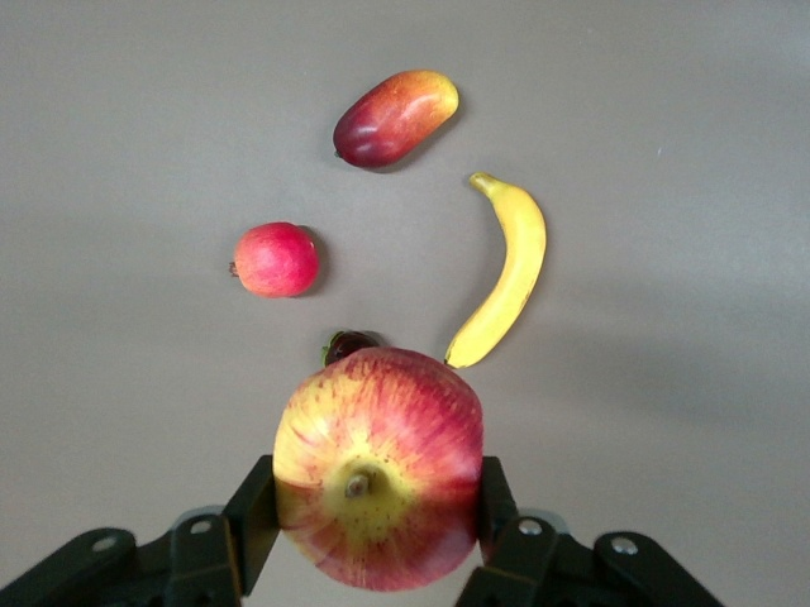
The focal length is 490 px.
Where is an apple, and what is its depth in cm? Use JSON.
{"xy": [377, 452], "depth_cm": 13.3}
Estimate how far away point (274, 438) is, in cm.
55.2
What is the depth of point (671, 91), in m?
0.446
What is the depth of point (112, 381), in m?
0.571
